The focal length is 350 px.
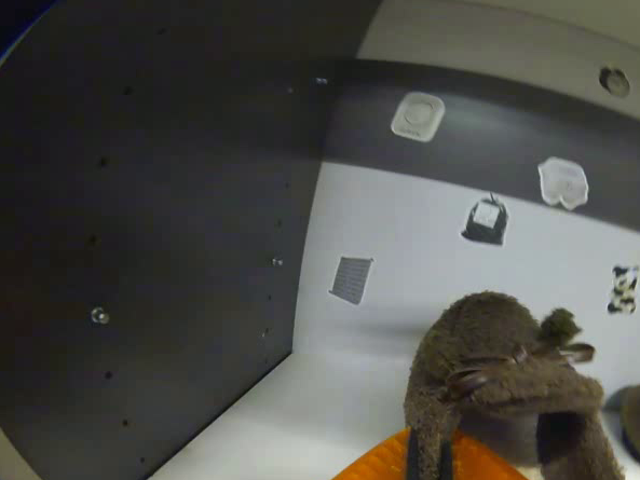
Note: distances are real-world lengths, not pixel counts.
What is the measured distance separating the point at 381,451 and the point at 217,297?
13.3cm

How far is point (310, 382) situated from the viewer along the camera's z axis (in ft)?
0.905

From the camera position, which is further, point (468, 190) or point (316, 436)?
point (468, 190)

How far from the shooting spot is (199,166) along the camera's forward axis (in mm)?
156

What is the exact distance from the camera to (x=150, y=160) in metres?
0.126

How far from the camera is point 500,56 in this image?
226 millimetres

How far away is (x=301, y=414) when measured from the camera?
22.5cm

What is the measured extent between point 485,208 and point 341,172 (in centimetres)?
12.1

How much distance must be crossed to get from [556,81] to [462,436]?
29.9cm

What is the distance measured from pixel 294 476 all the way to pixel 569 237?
0.278 metres

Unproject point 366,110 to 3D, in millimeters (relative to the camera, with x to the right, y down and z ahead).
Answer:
(31, -123, 269)

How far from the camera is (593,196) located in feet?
0.686

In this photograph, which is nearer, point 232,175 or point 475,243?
point 232,175

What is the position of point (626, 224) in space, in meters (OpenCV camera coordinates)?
(0.242, -0.024, 0.198)

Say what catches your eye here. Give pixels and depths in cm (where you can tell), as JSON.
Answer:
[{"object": "brown fuzzy shoe", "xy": [494, 373]}, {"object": "dark side wall", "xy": [149, 211], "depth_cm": 13.4}, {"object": "white shelf", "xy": [257, 449], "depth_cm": 18.0}]

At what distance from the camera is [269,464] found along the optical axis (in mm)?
166

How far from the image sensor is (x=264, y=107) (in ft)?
0.620
